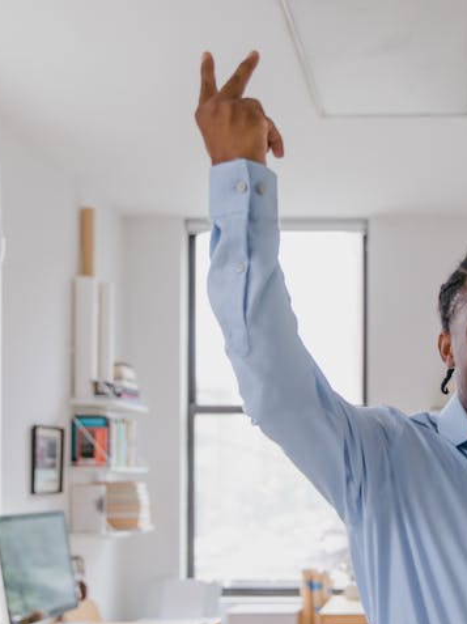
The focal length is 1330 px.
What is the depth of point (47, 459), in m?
5.816
